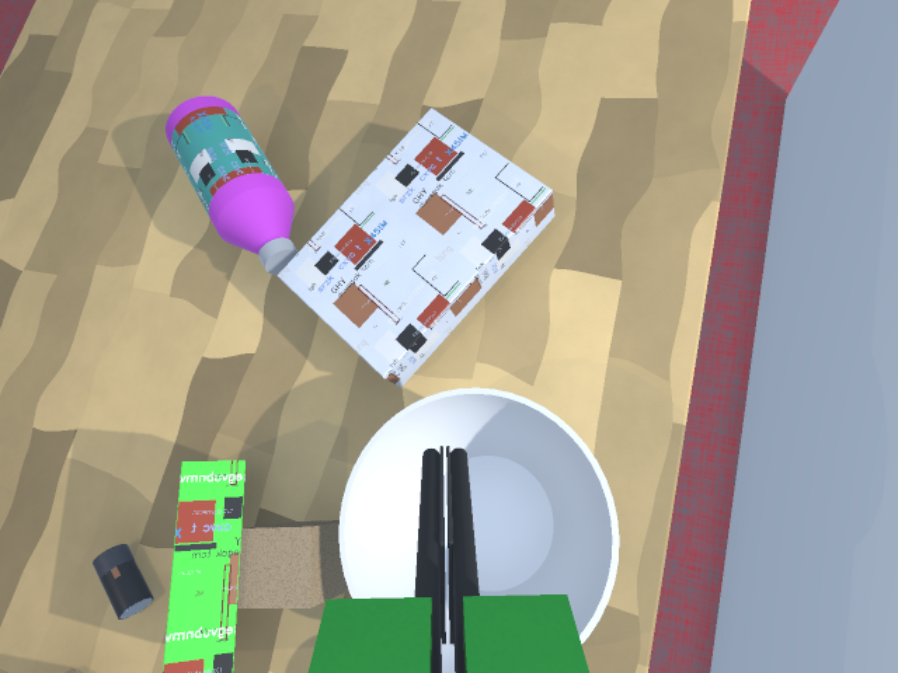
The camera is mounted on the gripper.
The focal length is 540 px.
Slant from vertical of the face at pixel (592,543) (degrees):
28
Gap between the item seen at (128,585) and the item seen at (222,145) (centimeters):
24.8
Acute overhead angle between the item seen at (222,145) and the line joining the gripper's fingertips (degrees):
58
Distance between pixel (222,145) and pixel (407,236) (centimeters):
18.3
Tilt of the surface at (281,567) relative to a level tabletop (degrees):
0
